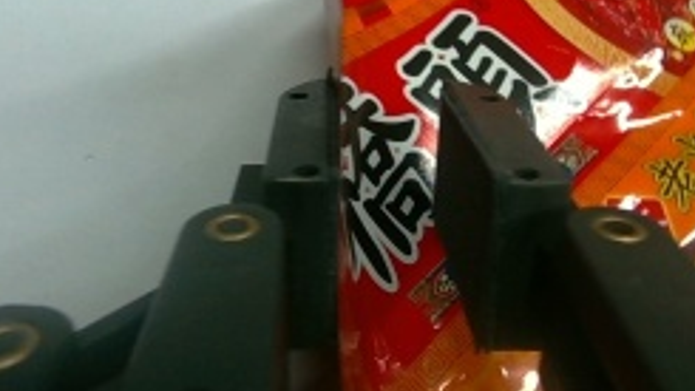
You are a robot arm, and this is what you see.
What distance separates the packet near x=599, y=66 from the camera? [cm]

12.6 cm, roughly.

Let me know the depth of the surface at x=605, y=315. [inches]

2.4 in from the camera.

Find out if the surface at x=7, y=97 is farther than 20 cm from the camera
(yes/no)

No.

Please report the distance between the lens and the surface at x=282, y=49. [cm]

That's 11.4 cm.

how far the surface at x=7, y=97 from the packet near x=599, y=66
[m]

Estimated: 0.111 m.

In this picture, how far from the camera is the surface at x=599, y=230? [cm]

It's 7.3 cm away.

